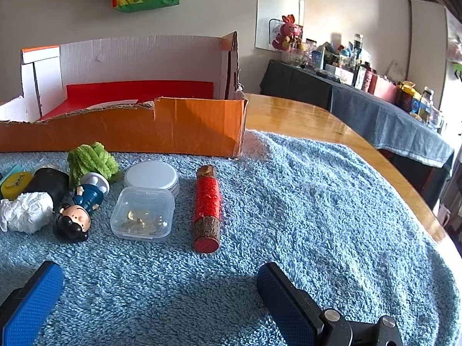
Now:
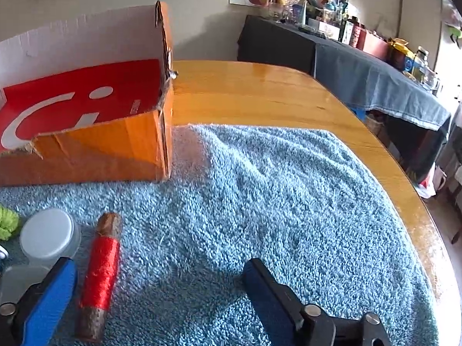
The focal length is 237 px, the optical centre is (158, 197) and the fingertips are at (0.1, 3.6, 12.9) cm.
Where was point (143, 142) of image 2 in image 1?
[232, 122]
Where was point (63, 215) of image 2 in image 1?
[167, 165]
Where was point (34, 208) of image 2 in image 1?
[129, 164]
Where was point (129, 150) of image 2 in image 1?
[221, 126]
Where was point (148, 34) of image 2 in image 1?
[210, 60]
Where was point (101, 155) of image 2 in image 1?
[199, 128]
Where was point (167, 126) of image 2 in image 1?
[246, 117]
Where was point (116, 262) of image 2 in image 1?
[220, 194]
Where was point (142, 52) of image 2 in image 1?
[200, 74]
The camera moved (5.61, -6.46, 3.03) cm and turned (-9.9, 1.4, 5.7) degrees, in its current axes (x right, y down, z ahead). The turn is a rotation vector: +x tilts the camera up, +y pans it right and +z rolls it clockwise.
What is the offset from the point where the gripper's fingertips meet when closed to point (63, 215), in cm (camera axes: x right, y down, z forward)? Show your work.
Same point in image 1: (167, 165)
Lens distortion: small
Without the rotation = (167, 165) rotated by (9.9, -1.4, -5.7) degrees = (156, 121)
Disparity in y = 121 - 215 = -94 px
Pixels from centre = 121 - 197 = -76 px
Depth = (focal length · move down - pixels from centre · move ahead) / disparity = (237 · (-6.46) - (-76) · 3.03) / (-94) = (-1531.02 - (-230.28)) / (-94) = -1300.74 / (-94) = 13.8 cm
Right of the camera ≈ -5.9 cm
Down from the camera ≈ 1.1 cm
Offset = (right, down, depth) - fingertips = (-5.9, 1.1, 13.8) - (0.1, 3.6, 12.9) = (-6.0, -2.5, 0.9) cm
Between the fingers? no
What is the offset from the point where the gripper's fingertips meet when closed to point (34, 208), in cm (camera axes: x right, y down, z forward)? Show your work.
Same point in image 1: (129, 164)
Lens distortion: significant, but it mostly cancels in the depth
Without the rotation = (129, 164) rotated by (9.9, -1.4, -5.7) degrees = (116, 124)
Disparity in y = 124 - 208 = -84 px
Pixels from centre = 124 - 197 = -73 px
Depth = (focal length · move down - pixels from centre · move ahead) / disparity = (237 · (-6.46) - (-73) · 3.03) / (-84) = (-1531.02 - (-221.19)) / (-84) = -1309.83 / (-84) = 15.6 cm
Right of the camera ≈ -9.0 cm
Down from the camera ≈ 0.8 cm
Offset = (right, down, depth) - fingertips = (-9.0, 0.8, 15.6) - (0.1, 3.6, 12.9) = (-9.1, -2.8, 2.7) cm
Between the fingers? no
